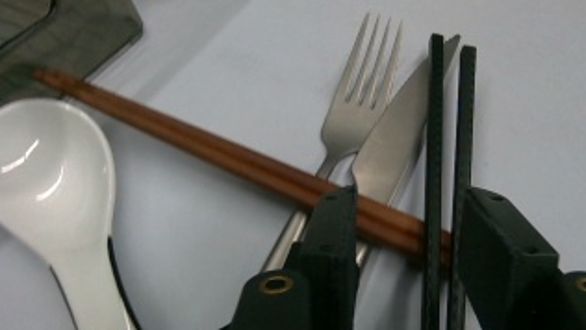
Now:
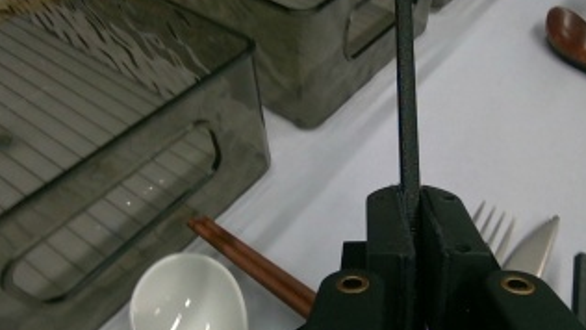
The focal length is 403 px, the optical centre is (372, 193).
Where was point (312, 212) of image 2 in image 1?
[194, 67]
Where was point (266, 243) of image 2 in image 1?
[145, 97]
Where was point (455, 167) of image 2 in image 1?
[351, 10]
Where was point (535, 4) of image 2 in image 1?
out of view
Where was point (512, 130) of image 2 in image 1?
out of view
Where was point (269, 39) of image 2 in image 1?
out of view
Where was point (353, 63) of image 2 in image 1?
out of view
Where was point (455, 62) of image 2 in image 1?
out of view
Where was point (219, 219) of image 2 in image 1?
[88, 87]
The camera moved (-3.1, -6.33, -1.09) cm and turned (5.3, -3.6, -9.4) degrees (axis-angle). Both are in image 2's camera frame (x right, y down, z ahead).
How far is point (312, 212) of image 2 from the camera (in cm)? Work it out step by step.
Match in image 1: (194, 67)
Lens distortion: small
With the camera's turn undone = (194, 67) rotated by (-5.3, 3.6, 9.4) degrees = (246, 85)
Shift in y = 85 - 212 = -127 px
Pixels from centre = 85 - 193 = -108 px
Depth = (focal length · move down - pixels from centre · move ahead) / shift = (403 · (-6.33) - (-108) · (-1.09)) / (-127) = (-2550.99 - 117.72) / (-127) = -2668.71 / (-127) = 21.0 cm
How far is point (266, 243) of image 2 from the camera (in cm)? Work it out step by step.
Match in image 1: (145, 97)
Lens distortion: small
With the camera's turn undone = (145, 97) rotated by (-5.3, 3.6, 9.4) degrees = (196, 106)
Shift in y = 106 - 243 = -137 px
Pixels from centre = 106 - 193 = -87 px
Depth = (focal length · move down - pixels from centre · move ahead) / shift = (403 · (-6.33) - (-87) · (-1.09)) / (-137) = (-2550.99 - 94.83) / (-137) = -2645.82 / (-137) = 19.3 cm
